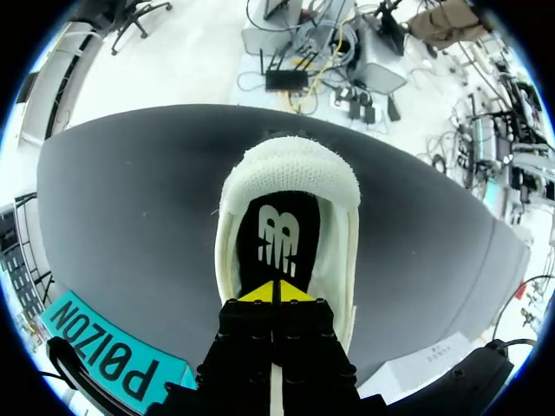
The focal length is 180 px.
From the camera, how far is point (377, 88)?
67.6 centimetres

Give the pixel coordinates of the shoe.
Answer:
[290,173]

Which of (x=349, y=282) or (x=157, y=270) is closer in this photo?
(x=349, y=282)

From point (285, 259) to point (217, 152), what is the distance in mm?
113

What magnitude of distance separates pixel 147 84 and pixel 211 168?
128.6 cm

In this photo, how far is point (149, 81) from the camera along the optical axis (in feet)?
2.454

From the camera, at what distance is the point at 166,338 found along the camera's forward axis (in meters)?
0.208

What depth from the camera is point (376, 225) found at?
0.574 feet

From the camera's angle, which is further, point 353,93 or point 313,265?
point 353,93

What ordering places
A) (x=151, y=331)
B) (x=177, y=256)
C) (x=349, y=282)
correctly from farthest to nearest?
(x=151, y=331) > (x=177, y=256) > (x=349, y=282)

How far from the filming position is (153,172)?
15.8cm

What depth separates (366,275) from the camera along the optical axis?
187 millimetres

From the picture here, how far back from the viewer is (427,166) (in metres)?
0.164

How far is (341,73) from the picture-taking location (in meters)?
0.675

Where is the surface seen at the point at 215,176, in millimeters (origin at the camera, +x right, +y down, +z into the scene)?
(-58, -34, 161)

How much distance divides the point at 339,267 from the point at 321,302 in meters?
0.025

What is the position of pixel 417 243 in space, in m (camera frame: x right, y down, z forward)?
(0.178, 0.040, 0.182)

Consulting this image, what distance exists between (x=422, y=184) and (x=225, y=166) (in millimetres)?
222
